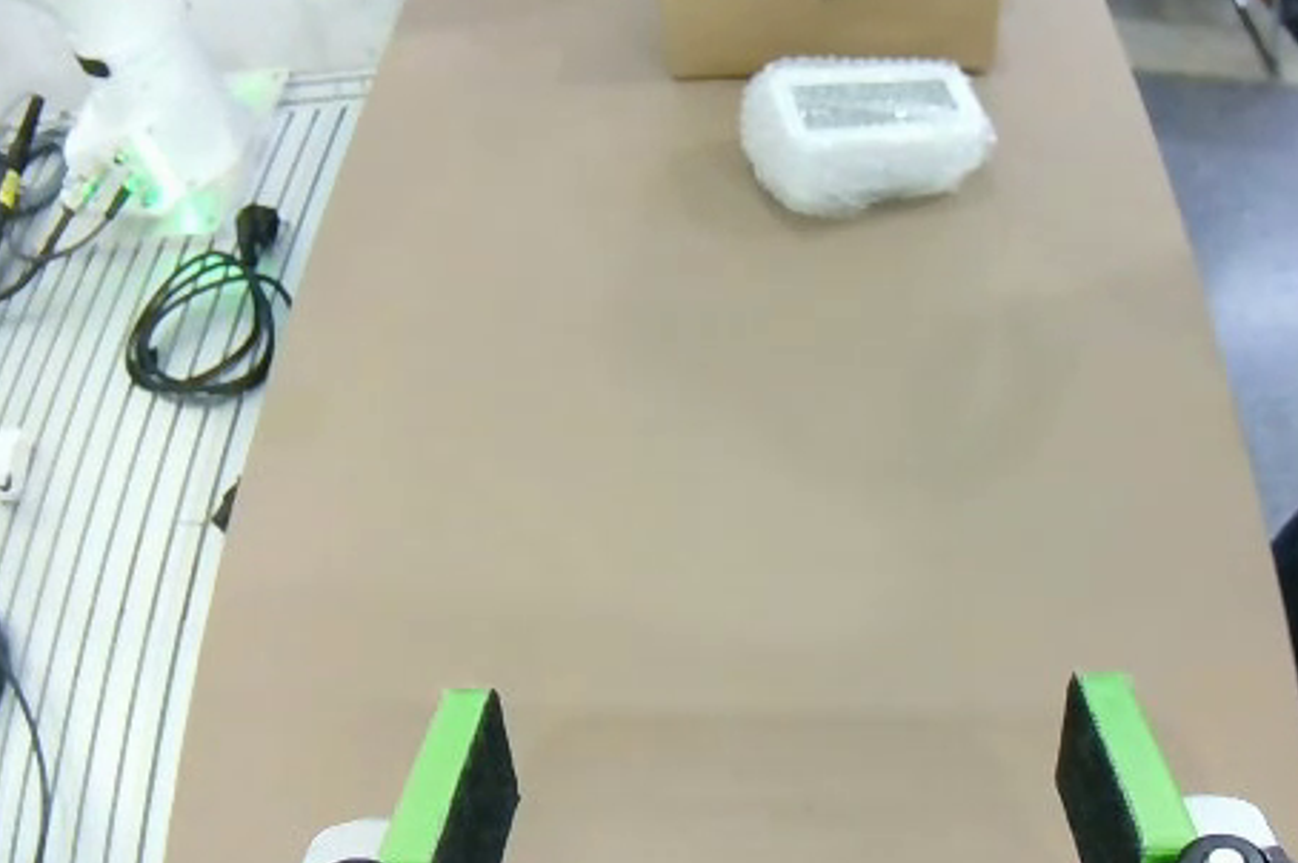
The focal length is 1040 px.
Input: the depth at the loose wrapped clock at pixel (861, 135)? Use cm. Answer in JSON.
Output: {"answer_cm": 62.0}
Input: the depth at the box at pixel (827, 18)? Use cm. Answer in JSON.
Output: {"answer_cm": 70.1}
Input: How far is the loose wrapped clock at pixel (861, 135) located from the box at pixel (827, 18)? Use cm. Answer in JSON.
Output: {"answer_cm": 13.7}
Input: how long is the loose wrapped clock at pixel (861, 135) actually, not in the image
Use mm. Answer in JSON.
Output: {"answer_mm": 160}
